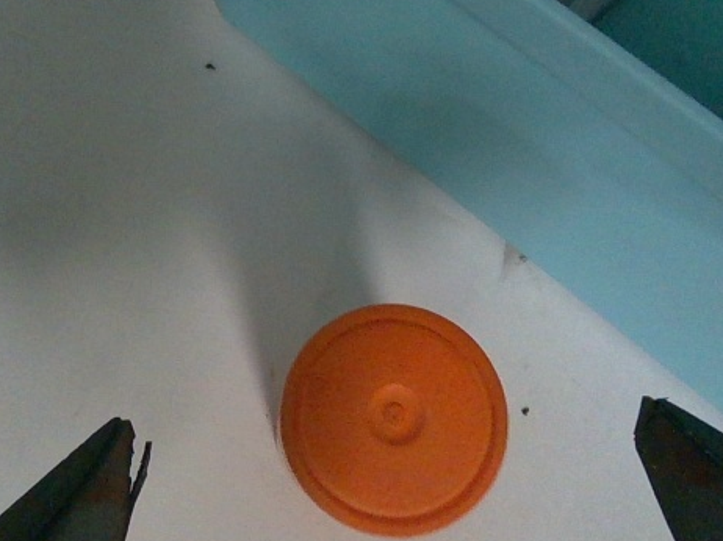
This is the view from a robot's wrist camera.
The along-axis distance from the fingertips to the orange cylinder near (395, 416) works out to 0.017 m.
